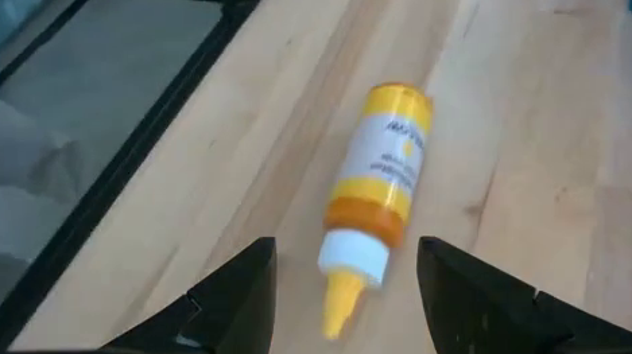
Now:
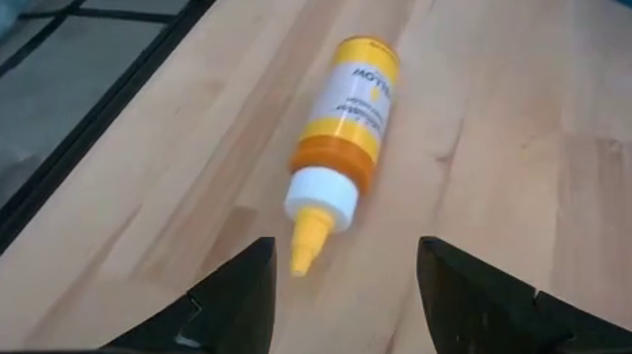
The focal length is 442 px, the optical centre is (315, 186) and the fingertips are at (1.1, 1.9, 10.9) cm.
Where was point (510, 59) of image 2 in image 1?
[547, 98]
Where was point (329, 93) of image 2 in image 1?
[362, 148]
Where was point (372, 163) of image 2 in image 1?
[402, 221]
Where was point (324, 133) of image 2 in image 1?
[357, 195]
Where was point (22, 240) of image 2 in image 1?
[71, 275]
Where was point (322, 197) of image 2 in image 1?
[355, 263]
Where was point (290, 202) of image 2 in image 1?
[323, 264]
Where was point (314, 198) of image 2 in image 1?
[347, 263]
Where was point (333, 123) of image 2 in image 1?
[366, 183]
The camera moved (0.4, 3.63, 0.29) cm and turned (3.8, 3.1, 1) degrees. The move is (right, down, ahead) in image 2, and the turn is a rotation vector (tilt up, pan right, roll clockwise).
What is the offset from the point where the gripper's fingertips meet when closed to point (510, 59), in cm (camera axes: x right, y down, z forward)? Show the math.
In image 1: (547, 98)
Lens distortion: small
With the camera's turn undone = (547, 98) rotated by (-3.8, -3.1, -1) degrees = (514, 126)
Parallax in y = 126 - 59 = 67 px
Pixels from centre = 126 - 186 = -60 px
Depth = (focal length * move down - pixels from centre * move ahead) / parallax = (442 * 3.63 - (-60) * 0.29) / 67 = (1604.46 - (-17.4)) / 67 = 1621.86 / 67 = 24.2 cm
Right of the camera = (x - centre x) * depth / focal length = (510 - 315) * 24.2 / 442 = 10.7 cm
Down from the camera = (y - centre y) * depth / focal length = (59 - 186) * 24.2 / 442 = -7.0 cm
Offset = (right, down, depth) - fingertips = (10.7, -7.0, 24.2) - (1.1, 1.9, 10.9) = (9.6, -8.9, 13.3) cm
Between the fingers? no
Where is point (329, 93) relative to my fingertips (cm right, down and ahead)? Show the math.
In image 1: (362, 148)
Lens distortion: small
With the camera's turn undone = (362, 148) rotated by (-3.8, -3.1, -1) degrees = (337, 177)
Parallax in y = 177 - 93 = 84 px
Pixels from centre = 177 - 186 = -9 px
Depth = (focal length * move down - pixels from centre * move ahead) / parallax = (442 * 3.63 - (-9) * 0.29) / 84 = (1604.46 - (-2.61)) / 84 = 1607.07 / 84 = 19.1 cm
Right of the camera = (x - centre x) * depth / focal length = (329 - 315) * 19.1 / 442 = 0.6 cm
Down from the camera = (y - centre y) * depth / focal length = (93 - 186) * 19.1 / 442 = -4.0 cm
Offset = (right, down, depth) - fingertips = (0.6, -4.0, 19.1) - (1.1, 1.9, 10.9) = (-0.5, -5.9, 8.2) cm
Between the fingers? no
